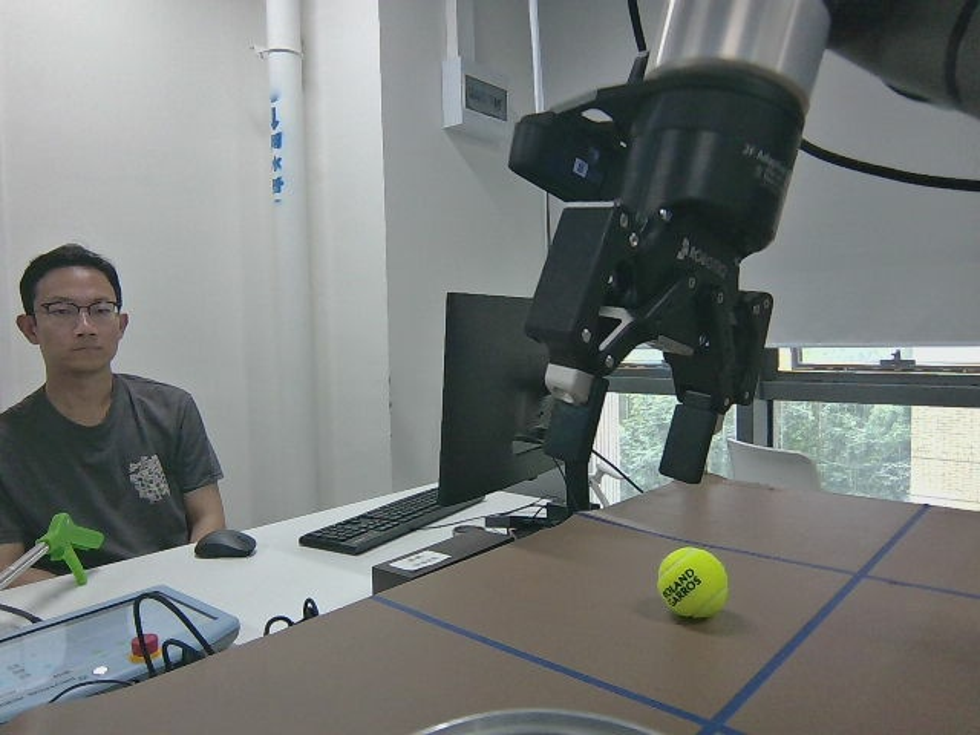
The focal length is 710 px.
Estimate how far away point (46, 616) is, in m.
0.992
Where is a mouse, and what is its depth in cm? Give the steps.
Position in the image: (225, 542)
Edges: (196, 544), (254, 541)
Apparent size = √((254 − 196)² + (544 − 541)²) = 58 px
Real size ≈ 9.9 cm
Distance = focal length × real size / apparent size = 710 × 9.9 / 58 = 121.2 cm
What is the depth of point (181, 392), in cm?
162.2
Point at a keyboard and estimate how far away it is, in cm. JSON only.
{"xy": [383, 524], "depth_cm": 138.1}
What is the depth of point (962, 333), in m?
2.247
